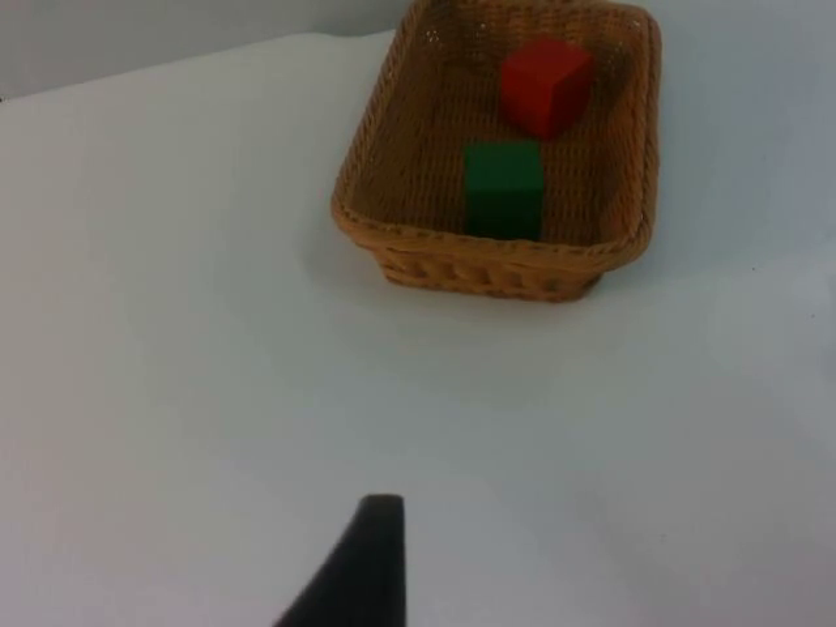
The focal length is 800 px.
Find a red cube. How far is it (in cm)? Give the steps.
Pixel: (542, 85)
Edges: (530, 133), (557, 39)
Size in the image = sqrt((557 - 530)^2 + (133 - 39)^2) = 98 px
Physical size ≈ 7.1 cm
Depth = focal length * physical size / size in the image = 800 * 7.1 / 98 = 58.0 cm
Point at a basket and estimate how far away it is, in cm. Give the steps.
Pixel: (393, 250)
Edges: (350, 146), (658, 153)
Size in the image = sqrt((658 - 350)^2 + (153 - 146)^2) = 308 px
Physical size ≈ 19.8 cm
Depth = focal length * physical size / size in the image = 800 * 19.8 / 308 = 51.4 cm
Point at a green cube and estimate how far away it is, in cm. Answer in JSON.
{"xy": [503, 190], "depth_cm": 49.5}
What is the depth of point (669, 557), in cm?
40.9
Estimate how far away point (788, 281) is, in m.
0.53
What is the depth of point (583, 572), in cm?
40.5
